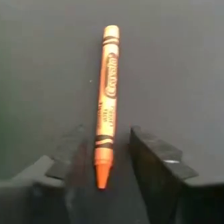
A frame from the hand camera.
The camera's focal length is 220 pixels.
the orange crayon at (x=105, y=97) maximum length:
3.5in
